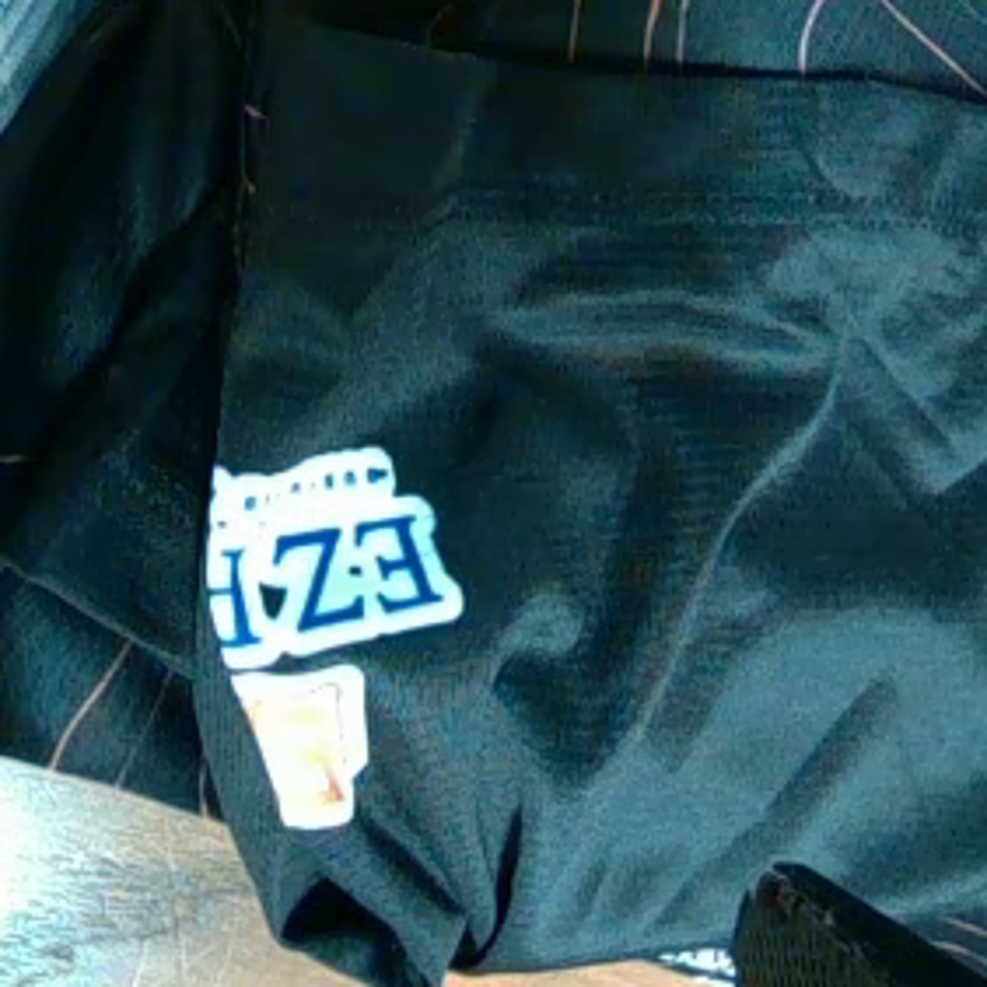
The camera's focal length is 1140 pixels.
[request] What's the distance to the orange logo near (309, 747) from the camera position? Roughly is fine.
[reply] 13 centimetres
